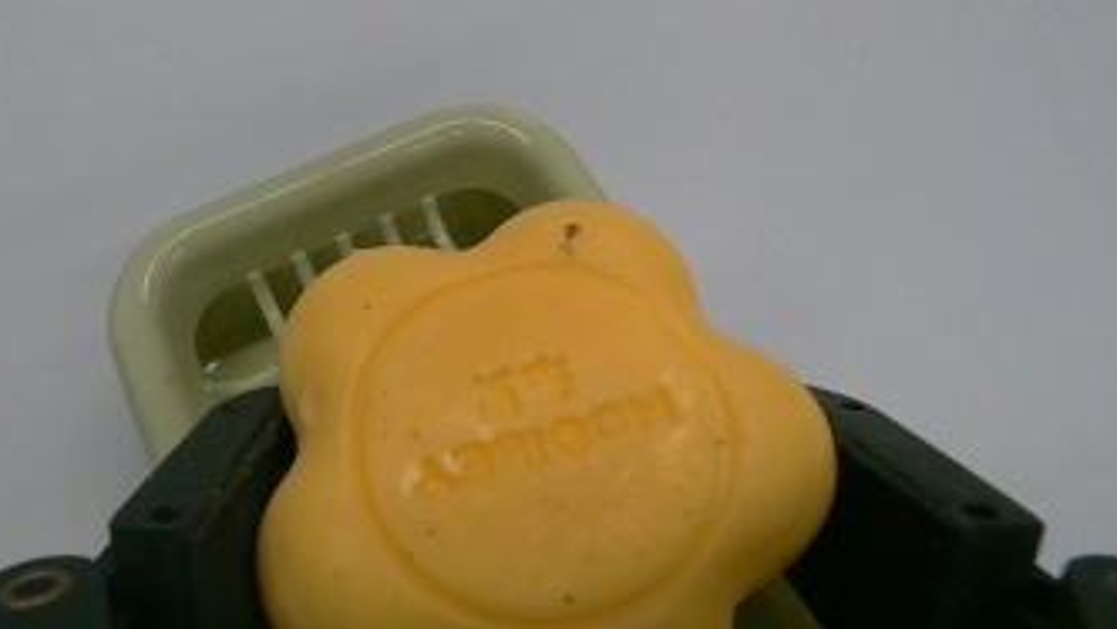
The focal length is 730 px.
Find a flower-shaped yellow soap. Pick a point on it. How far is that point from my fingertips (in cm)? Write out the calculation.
Where the fingertips would meet: pixel (520, 432), depth ≈ 11.2 cm
Flower-shaped yellow soap: pixel (560, 482), depth ≈ 6.6 cm
Ahead = object depth - fingertip depth = 6.6 - 11.2 = -4.6 cm
Right of the fingertips ≈ -0.1 cm
Down from the fingertips ≈ 0.2 cm
Distance = √(ahead² + right² + down²) = √((-4.6)² + (-0.1)² + 0.2²) = 4.6 cm
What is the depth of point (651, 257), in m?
0.08
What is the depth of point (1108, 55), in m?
0.18
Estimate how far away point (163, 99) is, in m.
0.17
